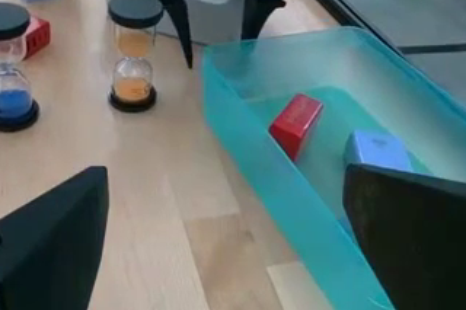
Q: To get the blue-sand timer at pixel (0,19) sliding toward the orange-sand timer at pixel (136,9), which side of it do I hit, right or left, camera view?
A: Left
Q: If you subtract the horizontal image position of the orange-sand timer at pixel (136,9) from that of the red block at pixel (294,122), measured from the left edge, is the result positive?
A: Yes
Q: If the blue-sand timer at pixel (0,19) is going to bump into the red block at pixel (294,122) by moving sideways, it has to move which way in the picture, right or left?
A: Right
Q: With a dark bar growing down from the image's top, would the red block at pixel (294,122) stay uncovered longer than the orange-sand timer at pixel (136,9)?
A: Yes
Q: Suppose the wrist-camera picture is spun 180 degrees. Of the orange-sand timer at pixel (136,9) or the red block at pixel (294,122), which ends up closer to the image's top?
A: The red block
